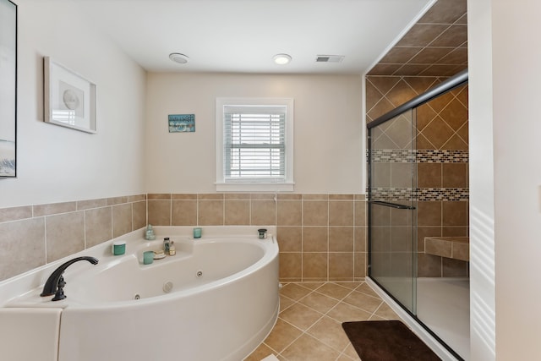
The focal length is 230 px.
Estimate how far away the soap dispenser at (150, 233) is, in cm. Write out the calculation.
Edges: (149, 224), (149, 240)
Real size ≈ 16.3 cm
Size in pixels = 240 − 224 = 16 px
Depth = focal length × real size / size in pixels = 230 × 16.3 / 16 = 234.3 cm
